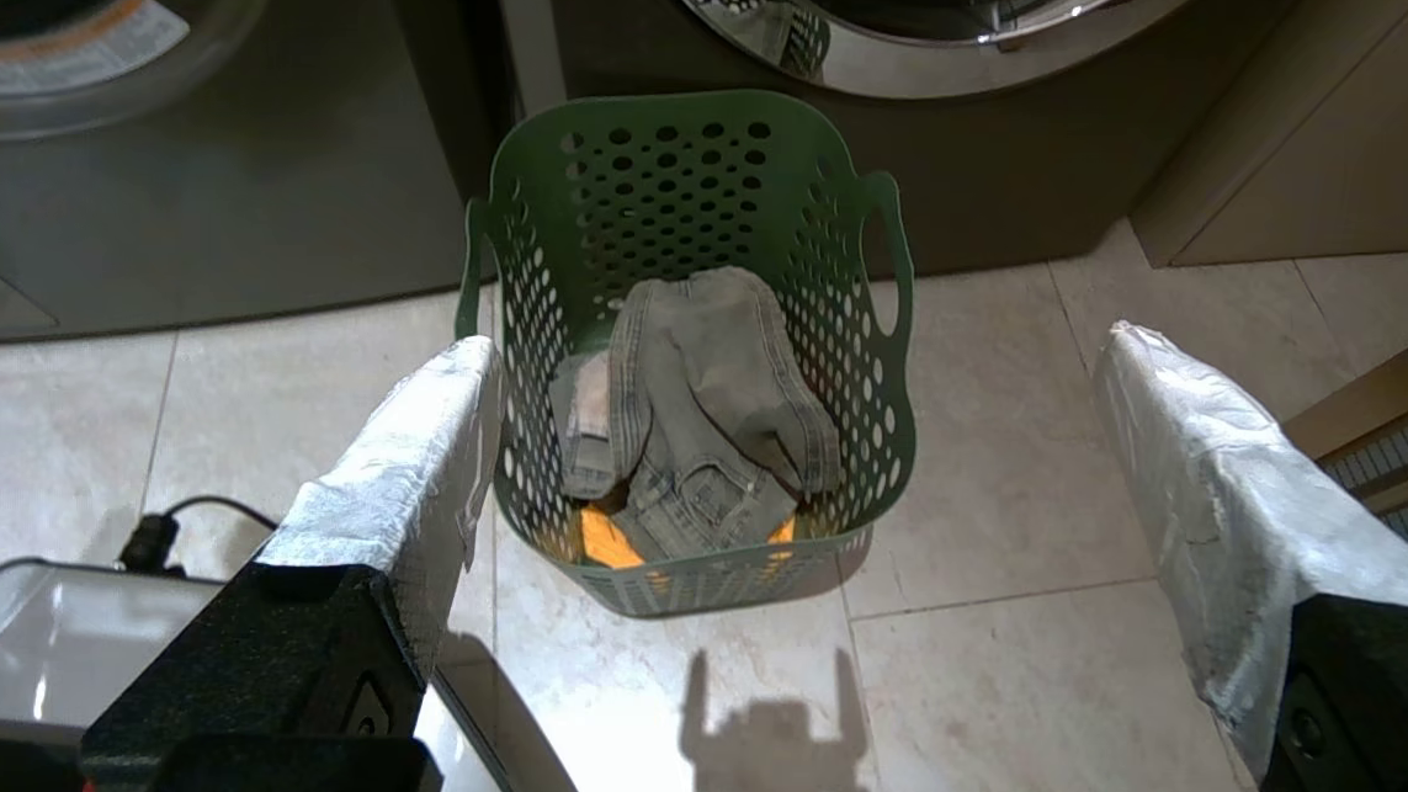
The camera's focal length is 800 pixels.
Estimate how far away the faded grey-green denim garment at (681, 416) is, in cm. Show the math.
Actual span ≈ 18.3 cm
Opposite edges: (608, 429), (811, 393)
Span in the image = √((811 − 608)² + (429 − 393)²) = 206 px
Distance = focal length × actual span / span in the image = 800 × 18.3 / 206 = 71.1 cm
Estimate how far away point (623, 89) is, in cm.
67.2
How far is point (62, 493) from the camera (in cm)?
78.7
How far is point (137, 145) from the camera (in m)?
0.647
